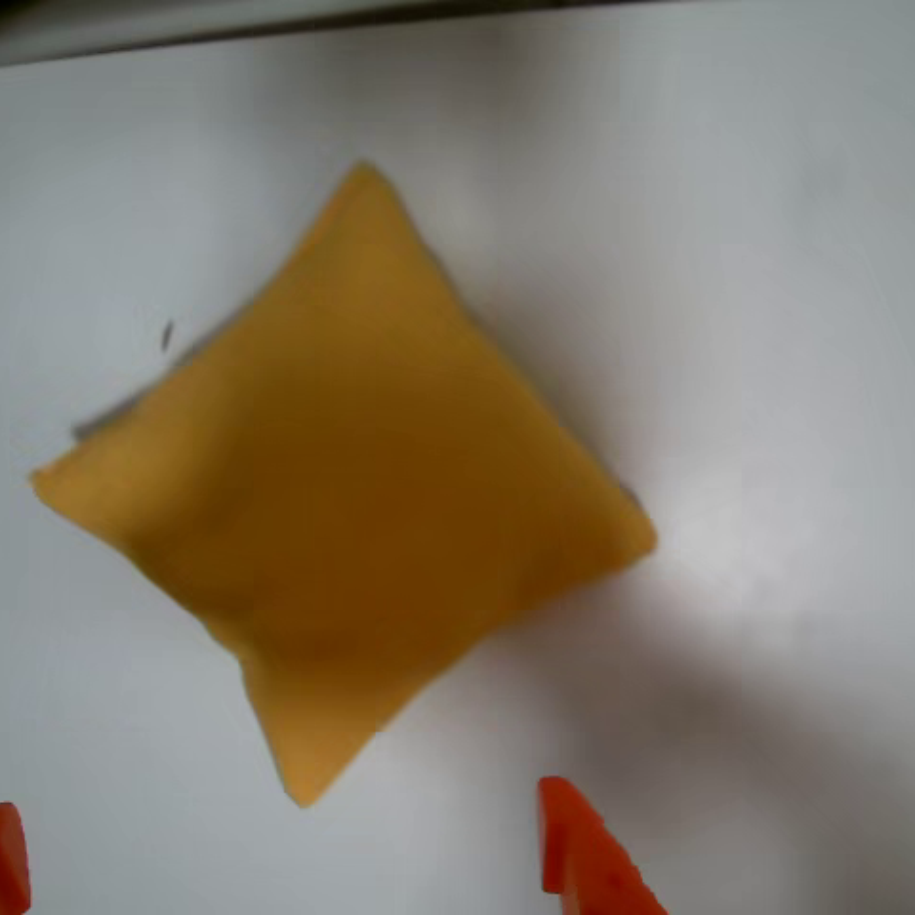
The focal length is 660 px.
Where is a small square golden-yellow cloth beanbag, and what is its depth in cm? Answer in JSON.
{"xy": [347, 485], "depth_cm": 14.9}
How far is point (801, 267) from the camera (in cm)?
13.8
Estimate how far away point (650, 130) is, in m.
0.14
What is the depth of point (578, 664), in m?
0.15
